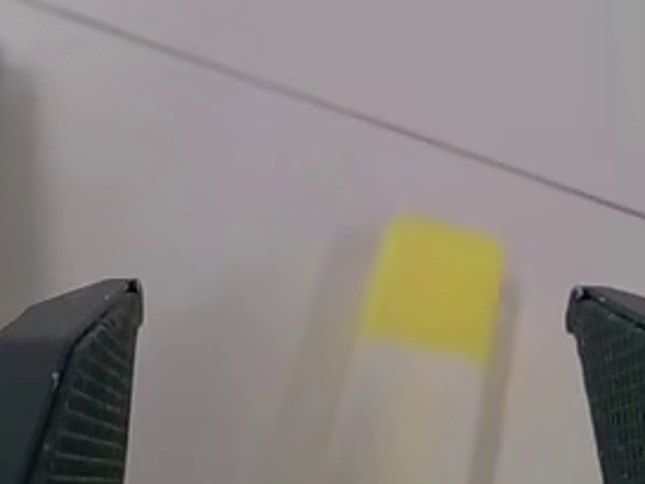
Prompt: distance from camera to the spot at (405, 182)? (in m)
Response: Around 0.254 m

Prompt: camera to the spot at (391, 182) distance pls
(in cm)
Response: Around 25.4 cm

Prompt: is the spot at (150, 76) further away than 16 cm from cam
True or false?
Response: True

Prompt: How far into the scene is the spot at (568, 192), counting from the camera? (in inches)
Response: Around 10.3 in

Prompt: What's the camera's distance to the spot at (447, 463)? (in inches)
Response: Around 6.8 in

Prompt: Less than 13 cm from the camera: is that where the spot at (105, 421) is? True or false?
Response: True

